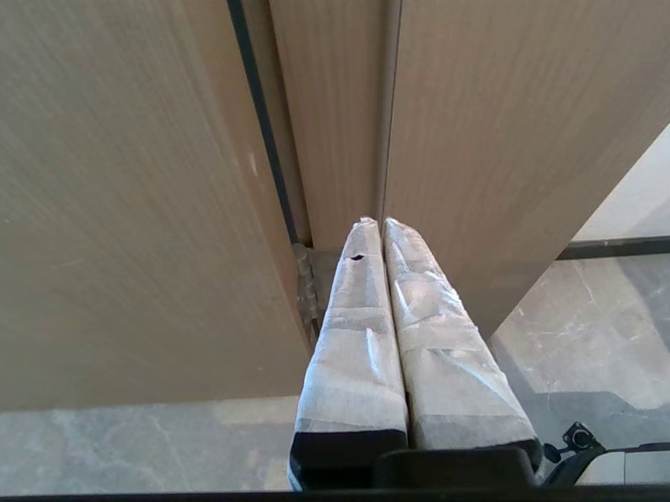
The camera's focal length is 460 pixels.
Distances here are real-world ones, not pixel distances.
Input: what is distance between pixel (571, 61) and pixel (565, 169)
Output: 98 mm
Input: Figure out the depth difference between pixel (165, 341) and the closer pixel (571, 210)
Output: 68 mm
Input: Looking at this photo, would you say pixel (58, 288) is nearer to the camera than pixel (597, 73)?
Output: nope
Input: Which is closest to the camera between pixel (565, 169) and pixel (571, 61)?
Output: pixel (571, 61)
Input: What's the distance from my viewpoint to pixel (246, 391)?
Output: 630 mm
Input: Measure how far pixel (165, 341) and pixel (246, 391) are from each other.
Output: 235 mm
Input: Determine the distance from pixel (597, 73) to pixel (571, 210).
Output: 144 mm
